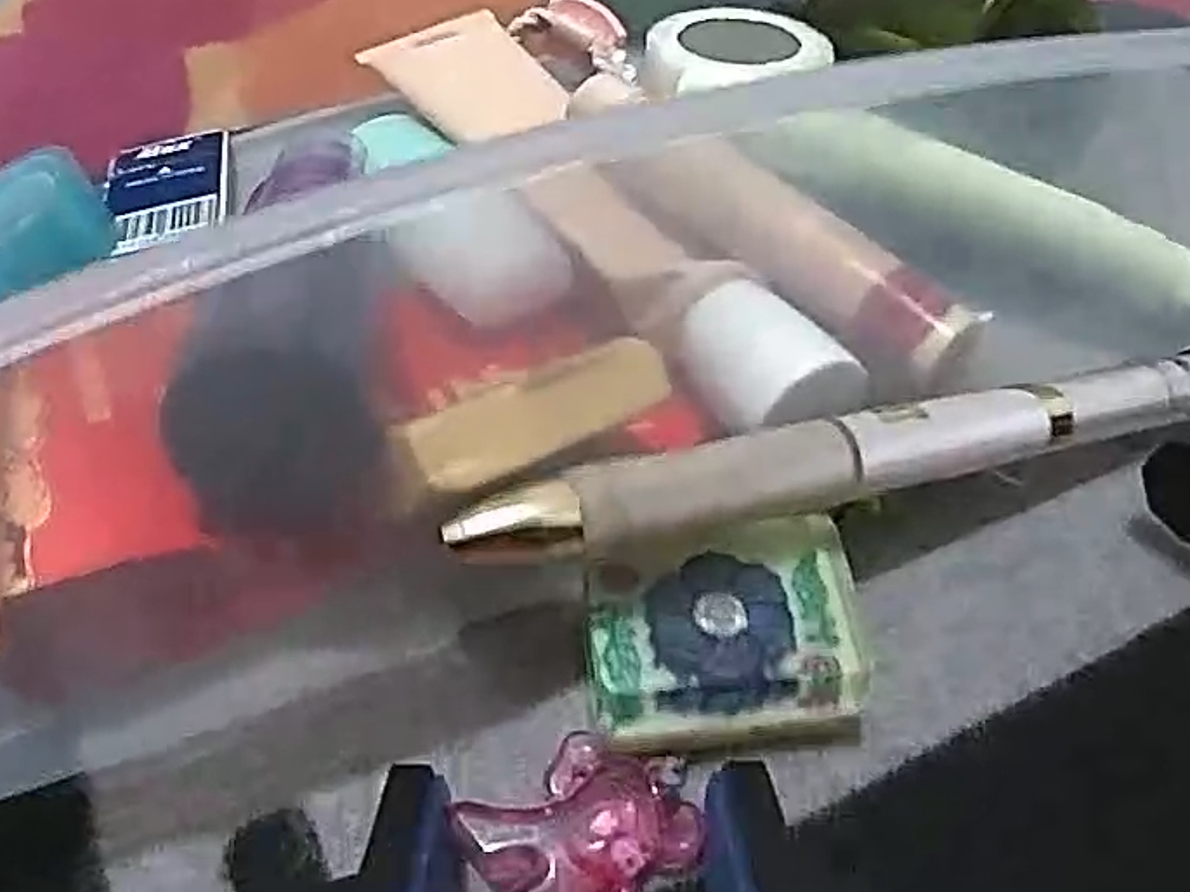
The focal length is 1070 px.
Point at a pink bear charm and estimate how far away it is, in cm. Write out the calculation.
Location: (576, 847)
Opposite edges: (492, 891), (686, 780)
Size in the image = √((686 - 492)² + (891 - 780)²) = 224 px
Actual size ≈ 2.8 cm
Depth = focal length × actual size / size in the image = 1070 × 2.8 / 224 = 13.4 cm
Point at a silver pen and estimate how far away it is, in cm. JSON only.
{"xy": [842, 452], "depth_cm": 13.3}
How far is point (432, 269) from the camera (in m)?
0.10
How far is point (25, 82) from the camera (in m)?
0.20
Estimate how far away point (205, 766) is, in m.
0.13
